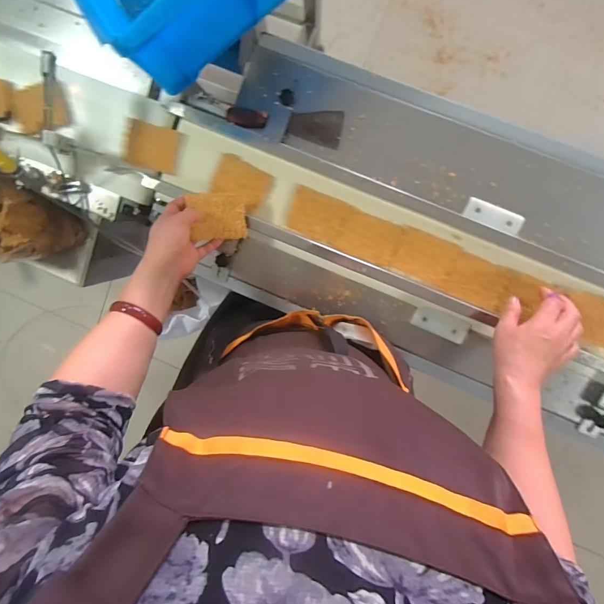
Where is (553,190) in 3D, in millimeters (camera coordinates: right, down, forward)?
(361, -163, 580)

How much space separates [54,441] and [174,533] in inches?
7.57

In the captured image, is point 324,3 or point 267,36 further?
point 324,3

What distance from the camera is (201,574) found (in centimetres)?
16.8

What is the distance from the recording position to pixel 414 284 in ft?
1.98

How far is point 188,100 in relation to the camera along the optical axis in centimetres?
57.8

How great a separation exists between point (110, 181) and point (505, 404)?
0.68 metres

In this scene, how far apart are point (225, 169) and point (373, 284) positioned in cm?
30.0

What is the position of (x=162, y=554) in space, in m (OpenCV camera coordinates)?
(-0.065, 0.117, 0.168)

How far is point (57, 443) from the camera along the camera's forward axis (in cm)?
29.2

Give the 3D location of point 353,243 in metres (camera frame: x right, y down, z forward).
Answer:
(0.077, -0.093, 0.596)

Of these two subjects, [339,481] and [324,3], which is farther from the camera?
[324,3]

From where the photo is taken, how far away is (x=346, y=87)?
21.87 inches

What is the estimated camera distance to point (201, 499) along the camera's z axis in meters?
0.19

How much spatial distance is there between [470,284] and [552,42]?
1.06 m

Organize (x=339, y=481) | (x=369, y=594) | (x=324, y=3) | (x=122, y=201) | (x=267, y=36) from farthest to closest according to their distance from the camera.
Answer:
(x=324, y=3)
(x=122, y=201)
(x=267, y=36)
(x=339, y=481)
(x=369, y=594)

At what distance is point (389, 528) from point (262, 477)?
0.07m

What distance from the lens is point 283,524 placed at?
192 millimetres

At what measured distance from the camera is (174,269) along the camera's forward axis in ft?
1.55

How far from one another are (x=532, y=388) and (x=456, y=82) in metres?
1.10

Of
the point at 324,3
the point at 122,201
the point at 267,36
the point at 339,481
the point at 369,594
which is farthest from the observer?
the point at 324,3

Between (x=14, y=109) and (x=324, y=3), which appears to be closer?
(x=14, y=109)

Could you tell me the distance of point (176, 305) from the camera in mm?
1242
